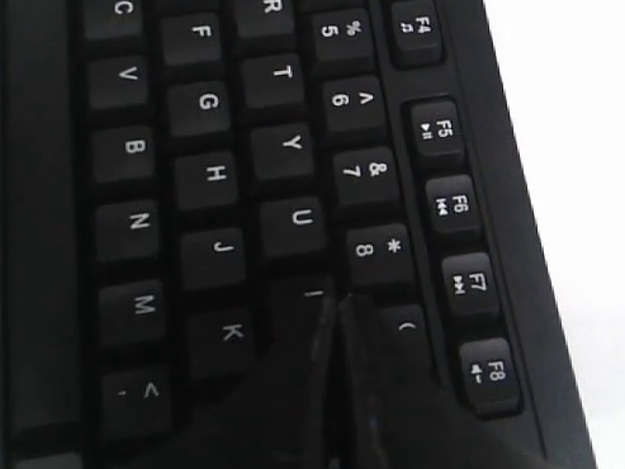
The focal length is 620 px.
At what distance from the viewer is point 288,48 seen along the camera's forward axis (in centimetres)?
15.9

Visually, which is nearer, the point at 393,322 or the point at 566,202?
the point at 393,322

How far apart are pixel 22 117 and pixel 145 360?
68 mm

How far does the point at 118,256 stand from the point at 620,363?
0.127 metres

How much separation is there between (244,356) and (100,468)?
0.121 feet

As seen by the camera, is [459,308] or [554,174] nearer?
[459,308]

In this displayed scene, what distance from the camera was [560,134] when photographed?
173 millimetres

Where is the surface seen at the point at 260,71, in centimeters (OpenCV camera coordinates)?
(-1.3, -4.1, 15.4)

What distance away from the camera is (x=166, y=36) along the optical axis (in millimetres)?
157

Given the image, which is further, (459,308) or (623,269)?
(623,269)

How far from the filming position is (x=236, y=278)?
0.470 feet

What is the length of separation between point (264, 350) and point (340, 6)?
0.089 m

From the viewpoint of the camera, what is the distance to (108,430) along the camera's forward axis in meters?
0.136

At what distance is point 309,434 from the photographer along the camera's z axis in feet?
0.231

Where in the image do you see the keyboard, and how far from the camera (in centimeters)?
(200, 110), 15.3 centimeters

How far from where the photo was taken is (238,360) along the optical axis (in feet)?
0.456

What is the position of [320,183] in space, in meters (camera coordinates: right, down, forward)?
(0.002, -0.012, 0.150)

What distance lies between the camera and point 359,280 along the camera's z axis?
0.142 metres
